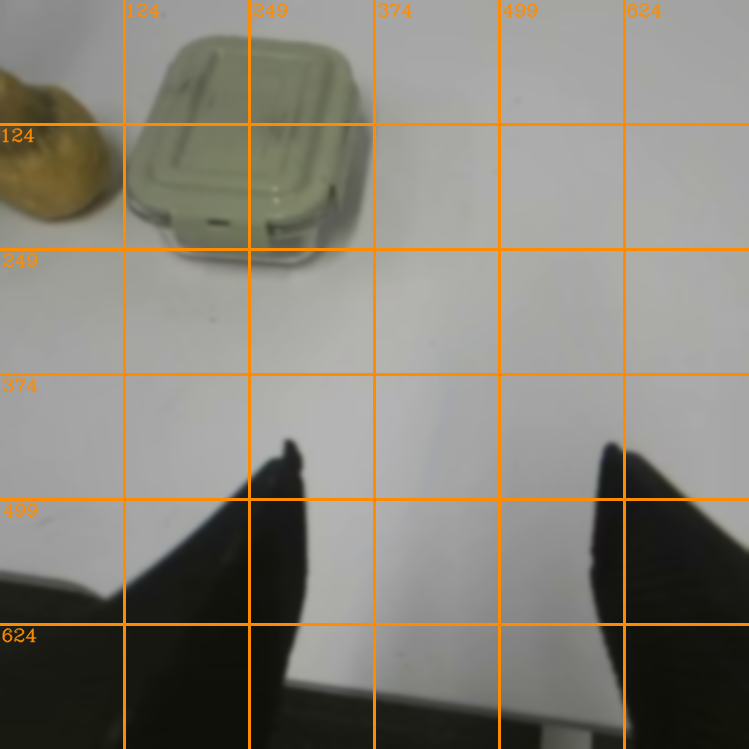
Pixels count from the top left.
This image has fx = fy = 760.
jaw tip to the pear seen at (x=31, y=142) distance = 361 millimeters.
